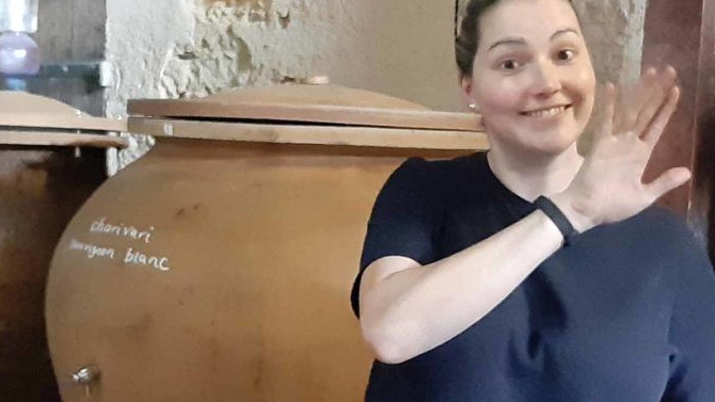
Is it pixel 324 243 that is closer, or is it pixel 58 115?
pixel 324 243

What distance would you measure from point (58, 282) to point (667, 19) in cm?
94

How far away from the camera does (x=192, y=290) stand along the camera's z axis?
3.67ft

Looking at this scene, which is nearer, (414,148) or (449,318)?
(449,318)

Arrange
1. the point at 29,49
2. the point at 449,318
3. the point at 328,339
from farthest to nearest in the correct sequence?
1. the point at 29,49
2. the point at 328,339
3. the point at 449,318

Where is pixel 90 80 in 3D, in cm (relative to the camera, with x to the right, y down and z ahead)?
(-69, -31, 234)

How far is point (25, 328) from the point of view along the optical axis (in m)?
1.69

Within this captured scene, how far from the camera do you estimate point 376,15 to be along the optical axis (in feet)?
6.08

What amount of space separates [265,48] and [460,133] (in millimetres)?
944

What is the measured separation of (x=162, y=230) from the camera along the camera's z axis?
116 centimetres

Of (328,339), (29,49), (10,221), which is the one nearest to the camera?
(328,339)

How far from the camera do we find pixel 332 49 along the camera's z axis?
192 cm

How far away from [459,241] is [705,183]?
70 centimetres

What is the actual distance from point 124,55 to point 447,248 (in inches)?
65.2

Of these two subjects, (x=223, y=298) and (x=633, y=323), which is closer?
(x=633, y=323)

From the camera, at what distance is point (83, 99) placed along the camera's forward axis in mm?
2357

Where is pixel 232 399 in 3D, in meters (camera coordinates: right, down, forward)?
(-0.15, 0.24, 1.11)

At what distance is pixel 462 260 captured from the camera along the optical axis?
0.73m

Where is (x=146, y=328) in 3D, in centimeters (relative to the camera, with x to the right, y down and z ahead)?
(-26, 16, 114)

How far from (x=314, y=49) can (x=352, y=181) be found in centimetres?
85

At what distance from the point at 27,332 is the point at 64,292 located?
51 cm

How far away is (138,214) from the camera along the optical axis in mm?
1198

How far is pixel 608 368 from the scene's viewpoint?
787 millimetres
